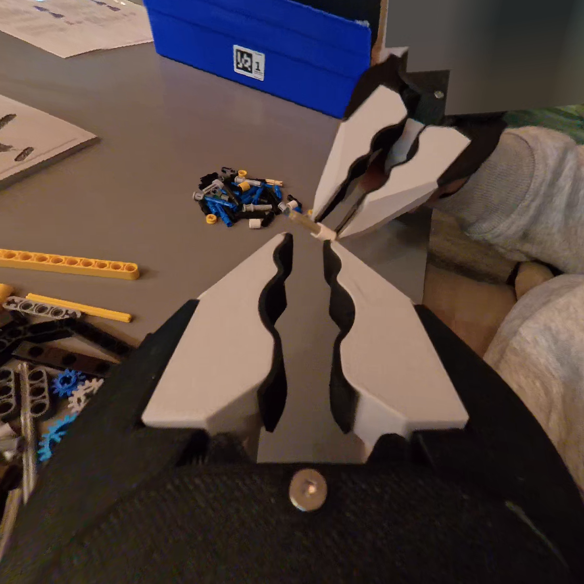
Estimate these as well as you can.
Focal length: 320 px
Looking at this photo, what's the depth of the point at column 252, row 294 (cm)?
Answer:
Approx. 9.9 centimetres.
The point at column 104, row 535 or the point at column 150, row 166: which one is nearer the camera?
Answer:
The point at column 104, row 535.
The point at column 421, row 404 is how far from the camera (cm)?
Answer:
Approx. 6.7 centimetres.
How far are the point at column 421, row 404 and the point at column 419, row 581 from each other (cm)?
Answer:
Approx. 3.0 centimetres.
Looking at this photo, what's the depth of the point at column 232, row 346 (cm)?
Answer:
Approx. 8.3 centimetres.
